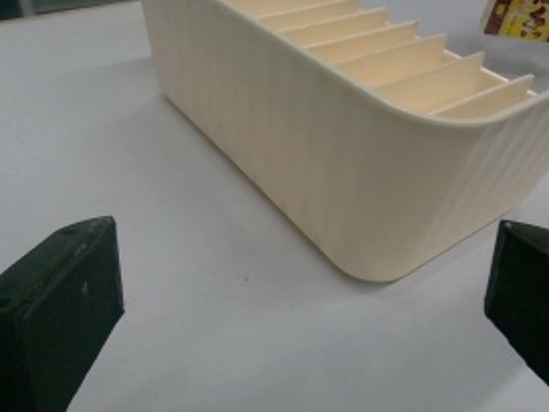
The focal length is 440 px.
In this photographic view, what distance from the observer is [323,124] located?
6.93 inches

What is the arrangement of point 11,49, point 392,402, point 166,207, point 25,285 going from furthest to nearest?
point 11,49
point 166,207
point 392,402
point 25,285

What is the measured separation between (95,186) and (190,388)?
0.138m

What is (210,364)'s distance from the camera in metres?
0.181

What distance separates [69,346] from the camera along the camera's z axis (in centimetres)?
7.3

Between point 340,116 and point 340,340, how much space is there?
98mm

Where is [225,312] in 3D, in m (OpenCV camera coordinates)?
(-0.023, 0.049, 0.201)

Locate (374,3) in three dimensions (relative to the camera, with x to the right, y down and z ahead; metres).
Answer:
(0.123, -0.250, 0.547)

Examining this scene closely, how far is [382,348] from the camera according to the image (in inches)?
7.60

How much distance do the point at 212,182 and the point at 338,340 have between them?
0.402 feet

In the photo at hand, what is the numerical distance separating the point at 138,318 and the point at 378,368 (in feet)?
0.351

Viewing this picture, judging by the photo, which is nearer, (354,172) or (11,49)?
(354,172)

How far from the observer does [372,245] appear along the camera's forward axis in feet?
0.642

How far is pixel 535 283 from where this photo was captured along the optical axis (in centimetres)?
8.5

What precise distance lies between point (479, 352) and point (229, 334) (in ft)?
0.365

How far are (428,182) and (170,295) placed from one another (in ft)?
0.407

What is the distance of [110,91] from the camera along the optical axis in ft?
1.103

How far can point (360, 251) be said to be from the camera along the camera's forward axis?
7.97 inches

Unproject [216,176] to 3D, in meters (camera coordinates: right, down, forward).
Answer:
(-0.036, -0.018, 0.271)

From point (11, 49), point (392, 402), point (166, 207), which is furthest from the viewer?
point (11, 49)

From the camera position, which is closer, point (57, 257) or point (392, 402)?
point (57, 257)

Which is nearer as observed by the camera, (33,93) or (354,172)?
(354,172)

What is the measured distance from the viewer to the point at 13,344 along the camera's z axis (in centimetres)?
6.0
